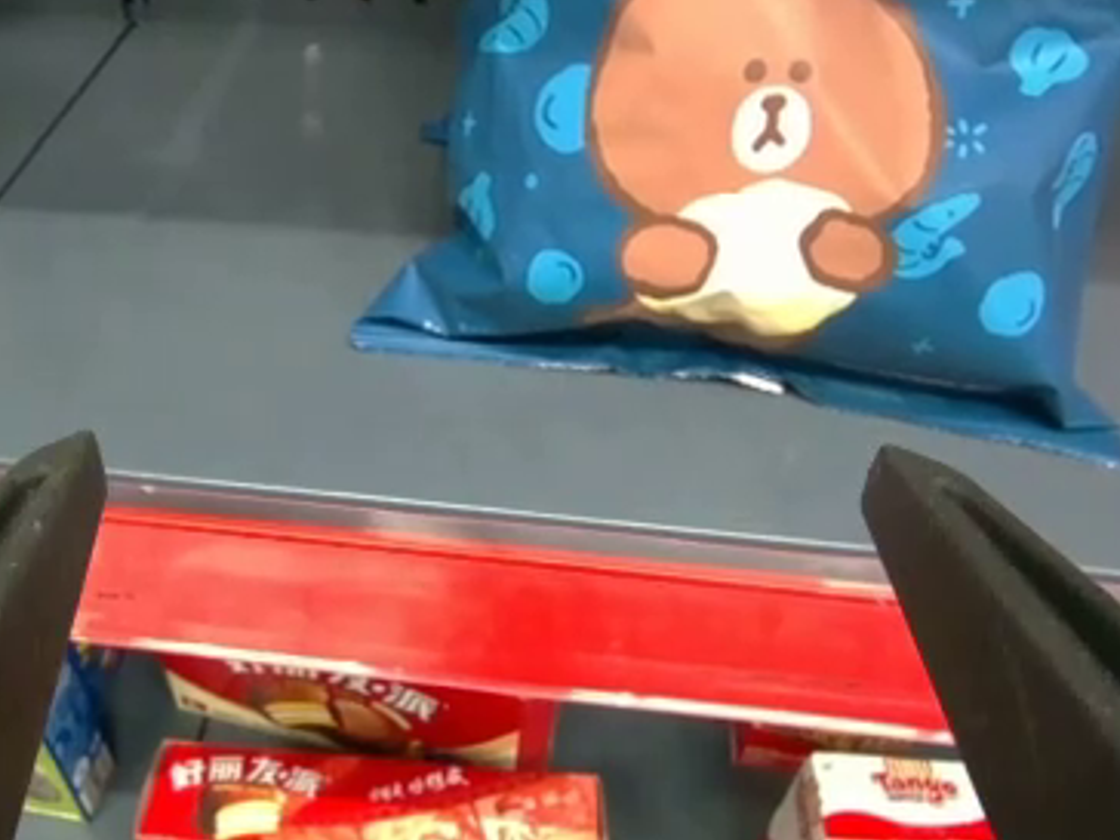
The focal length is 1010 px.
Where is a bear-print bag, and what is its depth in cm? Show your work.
Location: (776, 133)
Endpoints: (447, 150), (1097, 201)
Apparent size = √((1097 − 447)² + (201 − 150)²) = 652 px
Real size ≈ 17.4 cm
Distance from the camera = focal length × real size ÷ apparent size = 1010 × 17.4 ÷ 652 = 27.0 cm
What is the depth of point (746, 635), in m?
0.265
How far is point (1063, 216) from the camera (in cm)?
26.2
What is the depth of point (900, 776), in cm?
53.5
